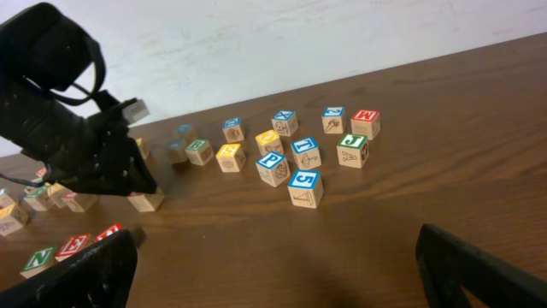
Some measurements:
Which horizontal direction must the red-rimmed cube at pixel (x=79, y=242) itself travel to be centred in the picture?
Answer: right
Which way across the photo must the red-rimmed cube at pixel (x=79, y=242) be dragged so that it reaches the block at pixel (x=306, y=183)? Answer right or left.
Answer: right
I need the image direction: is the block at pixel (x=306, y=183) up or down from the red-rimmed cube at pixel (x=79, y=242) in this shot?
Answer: up
